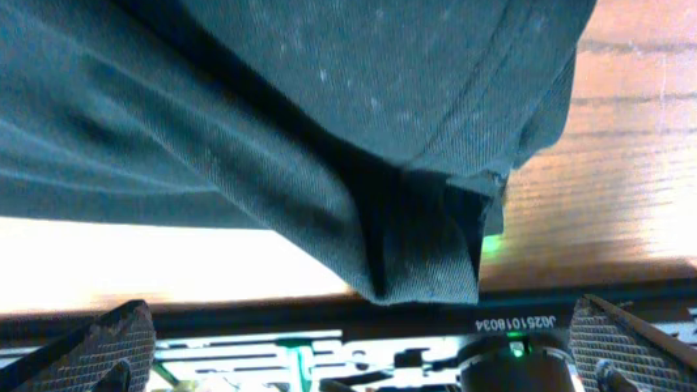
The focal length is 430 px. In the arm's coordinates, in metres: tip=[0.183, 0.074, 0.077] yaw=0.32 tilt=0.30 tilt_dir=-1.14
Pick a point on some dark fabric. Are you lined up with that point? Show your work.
Dark fabric: pixel (307, 92)
Where the gripper would land: (352, 158)
Offset right in the image ≈ -0.012 m
Offset up in the image ≈ 0.026 m
Image right, in the arm's axes = (cos(yaw), sin(yaw)) = (cos(0.32), sin(0.32)) = (0.949, 0.315)
Image up, in the arm's axes = (-sin(yaw), cos(yaw)) = (-0.315, 0.949)
Move = offset right · image right + offset up · image up = -0.012 · (0.949, 0.315) + 0.026 · (-0.315, 0.949) = (-0.020, 0.021) m
Target = tip + move = (0.183, 0.074) + (-0.020, 0.021) = (0.163, 0.095) m
Length of the move = √((-0.020)² + 0.021²) = 0.029 m
Lined up (within 0.02 m)? 0.029 ≥ 0.02, so no
